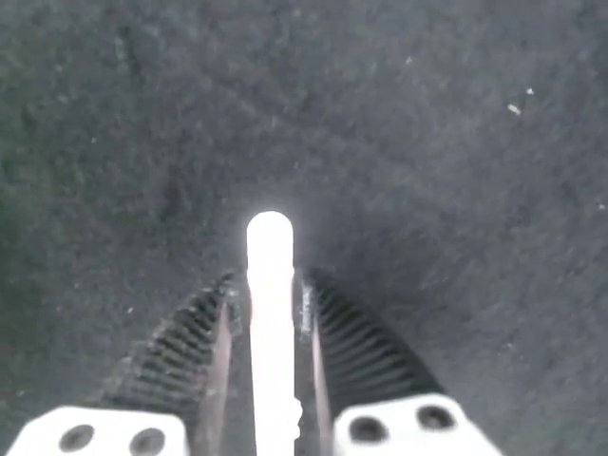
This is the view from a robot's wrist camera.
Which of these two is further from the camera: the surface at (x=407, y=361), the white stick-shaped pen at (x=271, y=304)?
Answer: white stick-shaped pen at (x=271, y=304)
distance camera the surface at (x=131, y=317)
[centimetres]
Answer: 12.9
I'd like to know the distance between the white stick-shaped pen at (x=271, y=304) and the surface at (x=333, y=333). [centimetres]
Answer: 2.4
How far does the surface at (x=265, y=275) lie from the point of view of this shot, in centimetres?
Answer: 11.6
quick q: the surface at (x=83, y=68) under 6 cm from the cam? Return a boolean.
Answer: false
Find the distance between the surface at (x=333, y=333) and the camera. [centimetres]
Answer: 10.1
